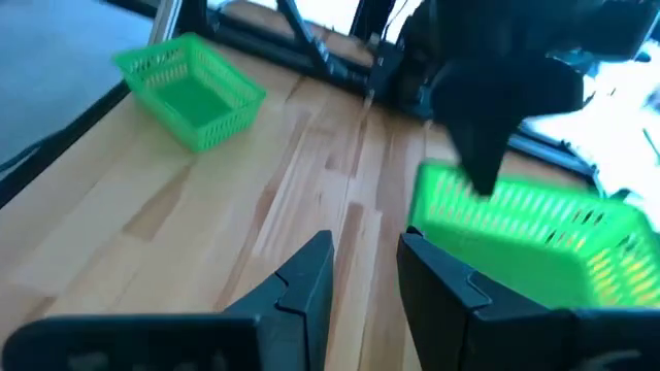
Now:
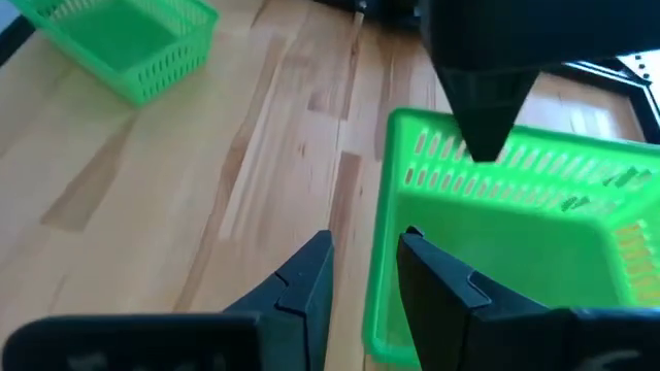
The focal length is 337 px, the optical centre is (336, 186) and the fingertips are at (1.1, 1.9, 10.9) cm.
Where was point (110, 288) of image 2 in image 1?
[166, 287]
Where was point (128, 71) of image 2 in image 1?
[200, 128]
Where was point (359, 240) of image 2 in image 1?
[361, 268]
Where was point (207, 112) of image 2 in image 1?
[248, 163]
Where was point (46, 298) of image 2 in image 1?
[117, 291]
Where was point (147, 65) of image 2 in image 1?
[213, 125]
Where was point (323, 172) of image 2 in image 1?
[334, 216]
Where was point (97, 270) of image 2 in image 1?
[157, 272]
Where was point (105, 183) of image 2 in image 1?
[169, 208]
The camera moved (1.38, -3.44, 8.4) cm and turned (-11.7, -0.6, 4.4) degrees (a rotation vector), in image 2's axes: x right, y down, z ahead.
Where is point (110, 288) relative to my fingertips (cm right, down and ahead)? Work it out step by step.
Same point in image 1: (166, 287)
Lens distortion: small
With the camera's turn undone = (166, 287) rotated by (11.7, 0.6, -4.4) degrees = (183, 227)
Parallax in x = 183 − 110 = 73 px
Pixels from centre = 183 − 336 = -153 px
Depth = (focal length × move right − pixels from centre × move ahead) ÷ parallax = (337 × 1.38 − (-153) × 8.4) ÷ 73 = (465.06 − (-1285.2)) ÷ 73 = 1750.26 ÷ 73 = 24.0 cm
Right of the camera ≈ -16.3 cm
Down from the camera ≈ 7.3 cm
Offset = (right, down, depth) − fingertips = (-16.3, 7.3, 24.0) − (1.1, 1.9, 10.9) = (-17.4, 5.4, 13.1) cm
Between the fingers? no
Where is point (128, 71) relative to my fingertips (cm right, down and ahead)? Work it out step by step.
Same point in image 1: (200, 128)
Lens distortion: small
With the camera's turn undone = (200, 128) rotated by (11.7, 0.6, -4.4) degrees = (190, 65)
Parallax in x = 190 − 128 = 62 px
Pixels from centre = 190 − 336 = -146 px
Depth = (focal length × move right − pixels from centre × move ahead) ÷ parallax = (337 × 1.38 − (-146) × 8.4) ÷ 62 = (465.06 − (-1226.4)) ÷ 62 = 1691.46 ÷ 62 = 27.3 cm
Right of the camera ≈ -17.1 cm
Down from the camera ≈ -9.5 cm
Offset = (right, down, depth) − fingertips = (-17.1, -9.5, 27.3) − (1.1, 1.9, 10.9) = (-18.2, -11.4, 16.4) cm
Between the fingers? no
